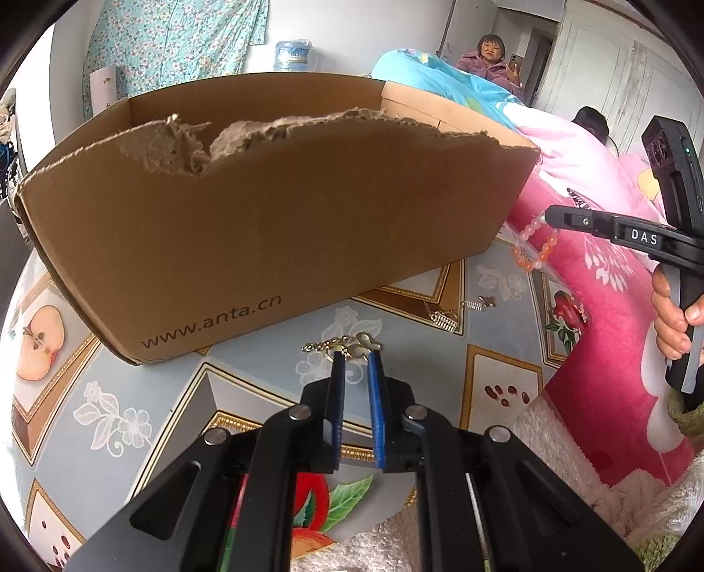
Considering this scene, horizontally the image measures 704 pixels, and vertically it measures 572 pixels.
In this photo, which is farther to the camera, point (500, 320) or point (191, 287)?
point (500, 320)

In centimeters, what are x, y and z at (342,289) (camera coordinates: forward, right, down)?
(15.7, -0.5, -0.4)

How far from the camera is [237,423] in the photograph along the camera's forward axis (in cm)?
10.8

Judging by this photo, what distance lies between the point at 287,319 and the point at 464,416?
113 mm

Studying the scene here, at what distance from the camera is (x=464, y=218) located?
0.166 metres

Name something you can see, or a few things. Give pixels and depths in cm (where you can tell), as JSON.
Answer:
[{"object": "gold chain", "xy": [343, 346]}, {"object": "cardboard box", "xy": [282, 229], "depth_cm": 10.0}, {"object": "pink bead bracelet", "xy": [535, 247]}, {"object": "small silver clasp", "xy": [445, 318], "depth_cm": 17.1}]

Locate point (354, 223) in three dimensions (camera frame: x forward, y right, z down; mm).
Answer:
(119, 1, -33)

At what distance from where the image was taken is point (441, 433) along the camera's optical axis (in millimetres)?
67

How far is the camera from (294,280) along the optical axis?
0.128 m

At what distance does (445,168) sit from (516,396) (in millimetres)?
140

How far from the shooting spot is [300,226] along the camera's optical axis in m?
0.103

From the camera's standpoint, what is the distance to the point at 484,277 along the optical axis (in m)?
0.209

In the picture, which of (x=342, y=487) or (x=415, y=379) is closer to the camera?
(x=342, y=487)

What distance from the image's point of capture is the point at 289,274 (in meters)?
0.123

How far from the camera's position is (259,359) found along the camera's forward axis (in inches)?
5.20

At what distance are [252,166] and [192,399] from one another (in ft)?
0.358

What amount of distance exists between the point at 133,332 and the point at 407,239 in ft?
0.494

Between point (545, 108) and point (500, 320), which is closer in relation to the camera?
point (500, 320)
